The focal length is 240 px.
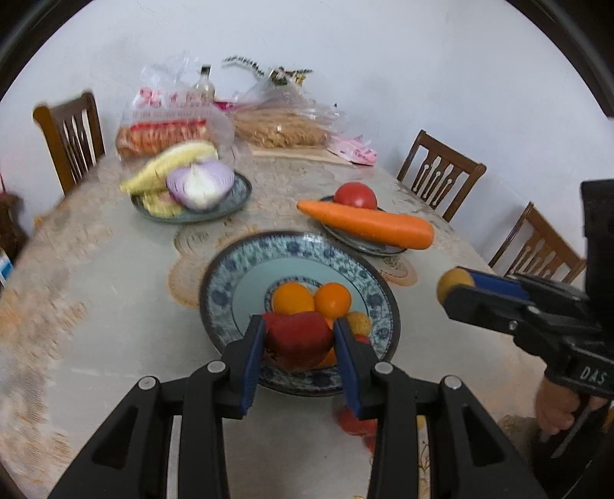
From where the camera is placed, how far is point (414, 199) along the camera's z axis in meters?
0.539

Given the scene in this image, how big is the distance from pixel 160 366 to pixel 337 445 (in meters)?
0.137

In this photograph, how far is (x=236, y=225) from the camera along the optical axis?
28.1 centimetres

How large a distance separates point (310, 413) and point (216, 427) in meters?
0.111

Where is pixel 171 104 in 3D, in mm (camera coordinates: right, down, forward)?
(-277, -348, 375)

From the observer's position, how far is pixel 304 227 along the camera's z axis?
30.9 cm

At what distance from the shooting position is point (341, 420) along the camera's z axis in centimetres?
13.4

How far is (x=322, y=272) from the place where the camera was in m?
0.240

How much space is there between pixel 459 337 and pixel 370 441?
0.171 meters

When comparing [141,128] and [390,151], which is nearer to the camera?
[141,128]

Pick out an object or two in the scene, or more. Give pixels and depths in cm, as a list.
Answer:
- round yellow-brown fruit [454,284]: 10.0 cm
- dish [238,200]: 29.7 cm
- red fruit [299,338]: 10.2 cm
- cut onion [200,184]: 25.0 cm
- carrot [368,227]: 27.0 cm
- blue-patterned plate [222,291]: 19.1 cm

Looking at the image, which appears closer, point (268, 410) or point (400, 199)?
point (268, 410)

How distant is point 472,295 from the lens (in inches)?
3.49

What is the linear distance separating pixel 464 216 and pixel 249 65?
129.0 cm

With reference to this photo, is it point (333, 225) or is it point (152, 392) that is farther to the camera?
point (333, 225)

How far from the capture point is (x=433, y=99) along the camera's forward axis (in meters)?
1.020

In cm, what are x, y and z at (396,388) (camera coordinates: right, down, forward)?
(3.2, 4.0, 6.3)

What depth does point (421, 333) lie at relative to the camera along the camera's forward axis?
0.215m
